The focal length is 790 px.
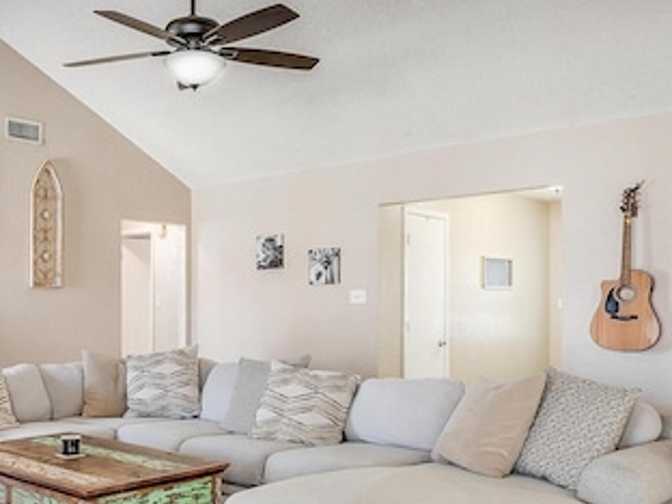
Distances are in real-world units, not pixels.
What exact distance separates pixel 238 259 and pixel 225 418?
2.76 m

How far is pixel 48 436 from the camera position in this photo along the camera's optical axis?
3922 millimetres

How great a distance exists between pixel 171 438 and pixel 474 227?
4.25m

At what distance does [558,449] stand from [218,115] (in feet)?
13.6

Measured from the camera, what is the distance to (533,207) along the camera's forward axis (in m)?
8.62

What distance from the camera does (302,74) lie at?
567 centimetres

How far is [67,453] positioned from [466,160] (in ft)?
11.8

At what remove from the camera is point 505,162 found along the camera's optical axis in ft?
18.5

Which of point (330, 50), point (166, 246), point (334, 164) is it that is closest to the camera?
point (330, 50)

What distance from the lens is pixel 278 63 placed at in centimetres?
389

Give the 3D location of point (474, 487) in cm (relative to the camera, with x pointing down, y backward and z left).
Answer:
(87, -291, -51)

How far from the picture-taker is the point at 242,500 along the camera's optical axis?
2688 millimetres

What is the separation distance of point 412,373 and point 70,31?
12.5 feet

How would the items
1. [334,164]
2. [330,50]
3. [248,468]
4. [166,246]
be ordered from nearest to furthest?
[248,468], [330,50], [334,164], [166,246]

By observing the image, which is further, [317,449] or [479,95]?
[479,95]

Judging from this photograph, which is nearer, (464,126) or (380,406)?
(380,406)

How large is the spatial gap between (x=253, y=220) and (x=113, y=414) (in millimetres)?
2596

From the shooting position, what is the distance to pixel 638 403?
135 inches

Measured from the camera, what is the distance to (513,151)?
5612mm

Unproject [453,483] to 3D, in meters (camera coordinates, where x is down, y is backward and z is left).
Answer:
(0.87, -2.96, -0.44)

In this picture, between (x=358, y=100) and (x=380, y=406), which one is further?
(x=358, y=100)

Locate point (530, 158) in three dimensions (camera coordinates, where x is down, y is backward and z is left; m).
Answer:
(-0.61, -5.53, -1.28)

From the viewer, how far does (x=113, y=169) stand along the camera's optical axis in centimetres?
687
